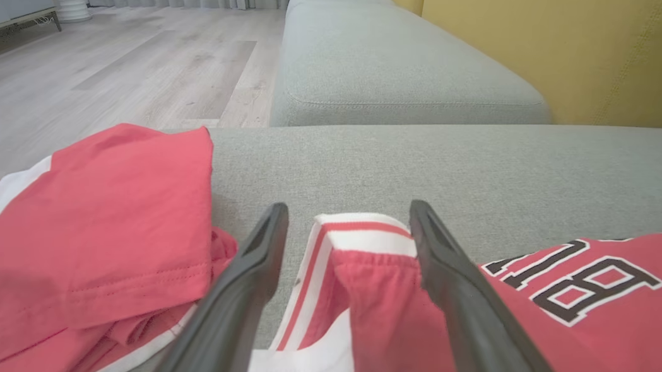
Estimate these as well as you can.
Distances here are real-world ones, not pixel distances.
**Question:** The spot at pixel (150, 86) is how far from the spot at pixel (537, 58)?
**Answer:** Looks like 5.1 ft.

**Question:** How far is the spot at pixel (91, 183) from where the picture was taken?
**Answer:** Around 0.7 ft.

**Question:** How far back from the lens is the spot at pixel (44, 114)?
**Answer:** 4.0 ft or so.

**Question:** Tell me how far into the scene the spot at pixel (150, 86) sits, measured from the camera.
**Answer:** Estimated at 4.8 ft.

**Question:** Checking: how far is the spot at pixel (189, 65) from my camera right now?
**Answer:** It's about 5.7 ft away.

**Question:** In this picture, how far from the camera is the spot at pixel (27, 82)?
**Answer:** Roughly 4.9 ft.

**Question:** What's the spatial distance between the spot at pixel (189, 65) and the spot at pixel (295, 191)?
**Answer:** Straight line: 5.8 ft.

**Question:** How far into the scene is the spot at pixel (295, 191), counting from the camera?
**Answer:** The depth is 0.9 ft.

